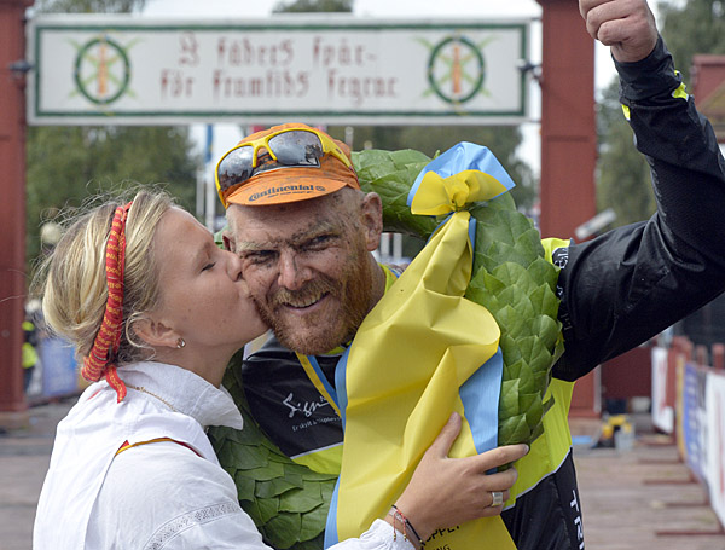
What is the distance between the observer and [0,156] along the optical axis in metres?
12.1

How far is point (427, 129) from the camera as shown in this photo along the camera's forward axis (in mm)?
35875

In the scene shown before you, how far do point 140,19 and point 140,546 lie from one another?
34.7 feet

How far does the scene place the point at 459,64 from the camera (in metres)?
11.3

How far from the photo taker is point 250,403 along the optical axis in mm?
2531

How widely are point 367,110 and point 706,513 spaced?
19.6 ft

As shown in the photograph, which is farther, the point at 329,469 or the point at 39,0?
the point at 39,0

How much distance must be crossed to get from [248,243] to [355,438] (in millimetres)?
547

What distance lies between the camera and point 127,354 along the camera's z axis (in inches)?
86.7

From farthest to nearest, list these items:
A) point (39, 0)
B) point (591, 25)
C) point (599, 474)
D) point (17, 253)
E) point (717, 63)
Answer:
point (39, 0), point (717, 63), point (17, 253), point (599, 474), point (591, 25)

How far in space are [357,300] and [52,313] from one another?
74cm

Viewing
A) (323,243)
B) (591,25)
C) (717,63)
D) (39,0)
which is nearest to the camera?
(591,25)

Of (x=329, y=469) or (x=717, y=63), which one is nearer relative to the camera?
(x=329, y=469)

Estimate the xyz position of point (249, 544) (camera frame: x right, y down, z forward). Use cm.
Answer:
(-23, 56, 193)

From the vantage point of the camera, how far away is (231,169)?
2.37m

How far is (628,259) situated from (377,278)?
0.67m

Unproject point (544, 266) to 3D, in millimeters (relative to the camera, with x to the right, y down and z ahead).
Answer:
(443, -21, 2266)

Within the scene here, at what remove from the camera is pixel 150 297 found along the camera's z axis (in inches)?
85.9

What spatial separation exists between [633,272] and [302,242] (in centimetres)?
79

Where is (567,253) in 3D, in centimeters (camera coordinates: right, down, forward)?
(53, -6, 238)

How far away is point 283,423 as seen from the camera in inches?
96.8

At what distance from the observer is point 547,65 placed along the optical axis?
37.5 feet
